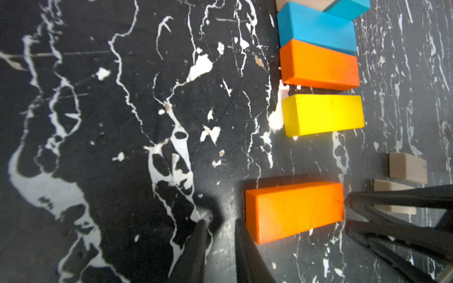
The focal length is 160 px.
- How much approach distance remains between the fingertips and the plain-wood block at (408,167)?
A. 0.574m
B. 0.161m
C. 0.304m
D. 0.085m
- D.
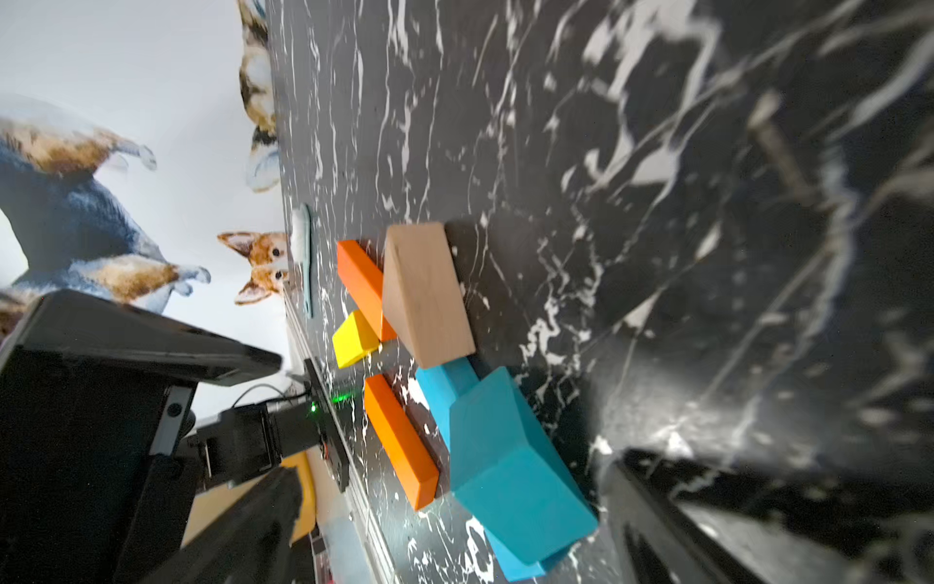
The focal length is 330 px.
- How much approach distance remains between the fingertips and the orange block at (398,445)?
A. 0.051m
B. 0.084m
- B.
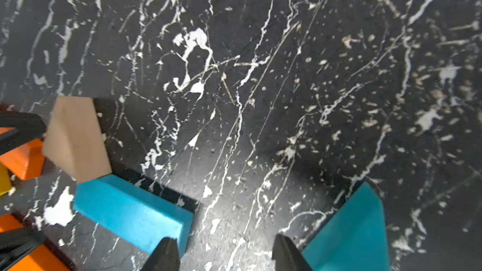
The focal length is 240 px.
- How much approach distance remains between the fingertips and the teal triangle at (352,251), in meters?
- 0.005m
